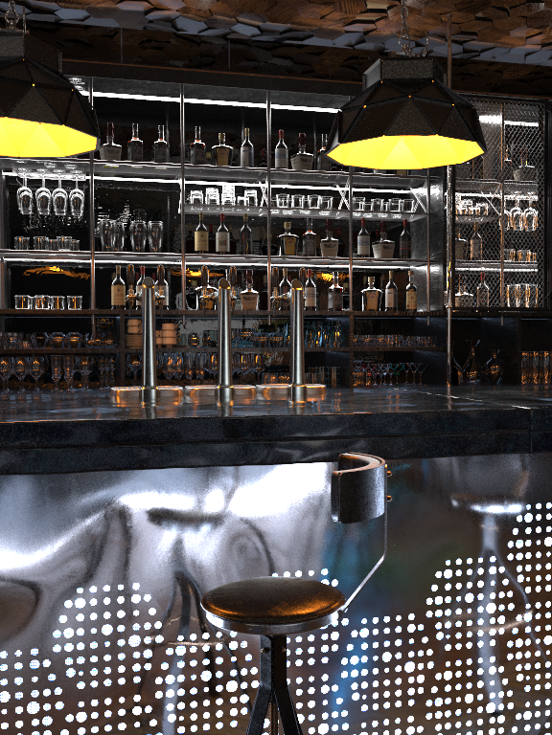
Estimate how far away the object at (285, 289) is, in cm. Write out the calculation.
Edges: (285, 268), (284, 310)
Actual size ≈ 29.0 cm
Size in pixels = √((285 − 284)² + (310 − 268)²) = 42 px
Focal length ≈ 850 px
Distance = focal length × actual size / size in pixels = 850 × 29.0 / 42 = 586.9 cm
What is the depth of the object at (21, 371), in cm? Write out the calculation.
Edges: (24, 357), (19, 387)
Actual size ≈ 19.3 cm
Size in pixels = √((24 − 19)² + (387 − 357)²) = 30 px
Distance = focal length × actual size / size in pixels = 850 × 19.3 / 30 = 546.8 cm
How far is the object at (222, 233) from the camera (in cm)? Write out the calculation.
Edges: (222, 213), (222, 254)
Actual size ≈ 27.6 cm
Size in pixels = 254 − 213 = 41 px
Distance = focal length × actual size / size in pixels = 850 × 27.6 / 41 = 572.2 cm
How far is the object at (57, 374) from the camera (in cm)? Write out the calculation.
Edges: (57, 355), (57, 390)
Actual size ≈ 22.0 cm
Size in pixels = 390 − 355 = 35 px
Distance = focal length × actual size / size in pixels = 850 × 22.0 / 35 = 534.3 cm
